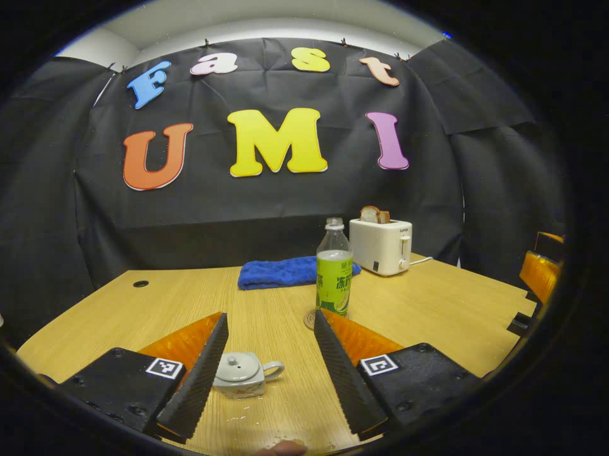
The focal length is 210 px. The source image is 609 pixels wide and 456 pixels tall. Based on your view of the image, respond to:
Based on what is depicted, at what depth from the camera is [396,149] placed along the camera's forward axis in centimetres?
70.3

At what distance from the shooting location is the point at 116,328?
0.21 meters

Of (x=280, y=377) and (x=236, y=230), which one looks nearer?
(x=280, y=377)

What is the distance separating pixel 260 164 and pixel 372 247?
449 mm

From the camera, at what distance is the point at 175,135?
552 mm

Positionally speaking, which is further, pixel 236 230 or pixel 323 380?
pixel 236 230

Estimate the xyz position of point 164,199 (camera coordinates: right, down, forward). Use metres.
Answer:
(-0.457, -0.114, 0.550)

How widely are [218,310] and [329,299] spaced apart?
234 millimetres

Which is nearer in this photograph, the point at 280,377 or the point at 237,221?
the point at 280,377

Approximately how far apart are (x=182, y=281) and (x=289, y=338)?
0.39 metres

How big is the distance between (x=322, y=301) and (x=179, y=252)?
53.0cm

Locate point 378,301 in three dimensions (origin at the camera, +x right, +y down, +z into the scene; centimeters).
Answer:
(16.4, 17.2, 38.8)

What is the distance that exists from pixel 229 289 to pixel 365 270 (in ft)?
1.25

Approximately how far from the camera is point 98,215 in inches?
18.30

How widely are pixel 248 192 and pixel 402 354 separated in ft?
2.05

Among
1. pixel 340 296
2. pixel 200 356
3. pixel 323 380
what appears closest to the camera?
pixel 200 356

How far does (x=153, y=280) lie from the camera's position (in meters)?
0.47

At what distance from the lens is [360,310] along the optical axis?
14.25 inches

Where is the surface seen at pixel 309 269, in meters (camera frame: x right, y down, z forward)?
(0.015, 0.126, 0.534)

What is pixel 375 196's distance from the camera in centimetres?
71.0

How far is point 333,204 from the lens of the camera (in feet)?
2.24

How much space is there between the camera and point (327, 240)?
294 mm

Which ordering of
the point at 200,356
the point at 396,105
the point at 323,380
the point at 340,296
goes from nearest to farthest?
the point at 200,356 < the point at 323,380 < the point at 340,296 < the point at 396,105
